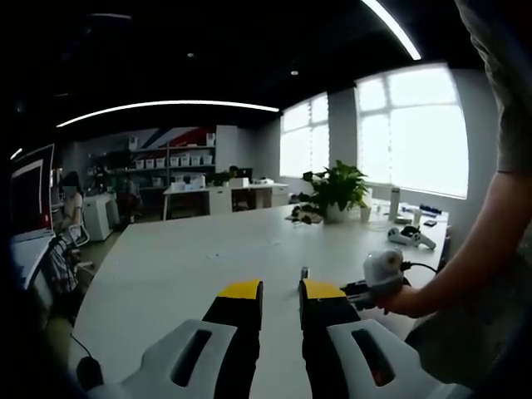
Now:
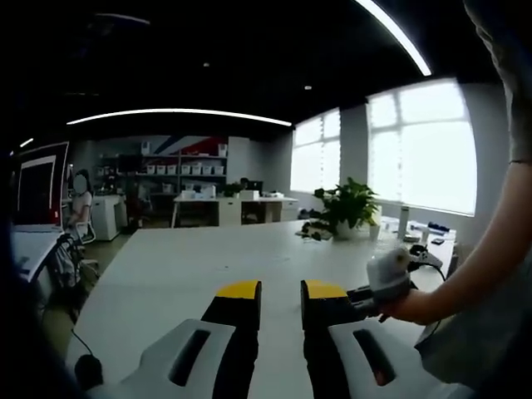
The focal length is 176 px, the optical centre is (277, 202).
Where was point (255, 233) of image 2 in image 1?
[246, 220]
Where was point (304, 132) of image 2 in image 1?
[292, 117]
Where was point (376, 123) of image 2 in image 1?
[364, 107]
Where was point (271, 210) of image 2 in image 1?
[261, 196]
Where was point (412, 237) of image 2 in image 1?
[404, 219]
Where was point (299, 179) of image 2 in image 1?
[288, 164]
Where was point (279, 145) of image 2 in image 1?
[267, 131]
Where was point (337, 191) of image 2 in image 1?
[325, 174]
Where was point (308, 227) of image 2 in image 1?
[298, 211]
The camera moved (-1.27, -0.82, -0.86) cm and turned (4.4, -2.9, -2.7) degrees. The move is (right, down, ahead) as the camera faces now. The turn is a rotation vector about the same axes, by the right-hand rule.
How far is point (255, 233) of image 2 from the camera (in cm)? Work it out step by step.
Same point in image 1: (246, 220)
Lens distortion: small
Without the rotation = (246, 220) rotated by (-4.4, 2.9, 2.7) degrees = (254, 232)
Shift in x = 254 - 255 = -1 px, too small to triangulate
Depth by eye: about 104.2 cm
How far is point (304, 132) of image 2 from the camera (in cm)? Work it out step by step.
Same point in image 1: (292, 117)
Lens distortion: too large to triangulate
Depth by eye: about 413.4 cm
